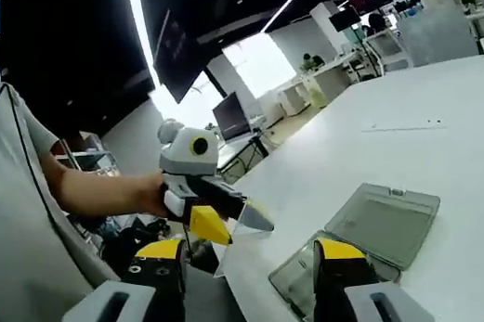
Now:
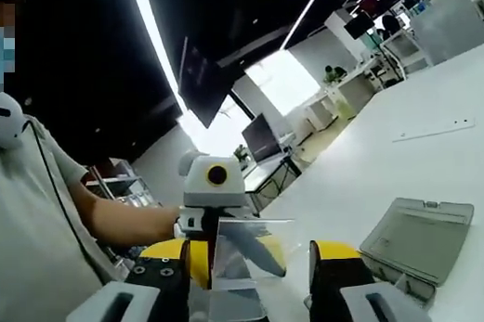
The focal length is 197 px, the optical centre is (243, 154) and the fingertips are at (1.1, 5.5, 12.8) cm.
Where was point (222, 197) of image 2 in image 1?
[202, 166]
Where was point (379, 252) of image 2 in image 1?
[344, 233]
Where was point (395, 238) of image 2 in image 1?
[359, 221]
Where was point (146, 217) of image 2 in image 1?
[116, 187]
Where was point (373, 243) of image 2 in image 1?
[338, 224]
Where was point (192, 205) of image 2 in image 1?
[174, 172]
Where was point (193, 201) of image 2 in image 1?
[176, 169]
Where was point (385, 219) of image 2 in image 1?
[351, 202]
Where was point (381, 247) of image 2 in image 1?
[346, 228]
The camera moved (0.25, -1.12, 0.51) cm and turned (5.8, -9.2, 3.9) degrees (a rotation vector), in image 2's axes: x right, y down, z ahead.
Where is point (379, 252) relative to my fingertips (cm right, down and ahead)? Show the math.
In image 1: (344, 233)
Lens distortion: too large to triangulate
Estimated depth ≈ 21.5 cm
Right of the camera ≈ 20.5 cm
Down from the camera ≈ 14.9 cm
Offset = (right, down, depth) - fingertips = (20.5, 14.9, 21.5) - (1.1, 5.5, 12.8) = (19.4, 9.4, 8.7) cm
Between the fingers? no
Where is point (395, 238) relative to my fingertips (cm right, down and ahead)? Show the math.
In image 1: (359, 221)
Lens distortion: too large to triangulate
Estimated depth ≈ 21.3 cm
Right of the camera ≈ 23.4 cm
Down from the camera ≈ 13.0 cm
Offset = (right, down, depth) - fingertips = (23.4, 13.0, 21.3) - (1.1, 5.5, 12.8) = (22.3, 7.5, 8.5) cm
Between the fingers? no
